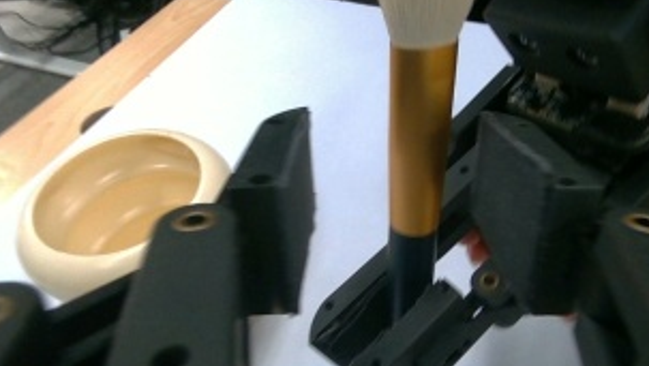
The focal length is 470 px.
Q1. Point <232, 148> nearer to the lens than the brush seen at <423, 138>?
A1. No

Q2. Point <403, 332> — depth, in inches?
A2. 5 in

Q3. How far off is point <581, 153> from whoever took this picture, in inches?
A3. 5 in

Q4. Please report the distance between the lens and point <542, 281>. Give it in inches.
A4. 3 in

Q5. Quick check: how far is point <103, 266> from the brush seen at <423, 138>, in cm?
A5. 16 cm

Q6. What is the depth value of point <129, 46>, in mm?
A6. 551 mm

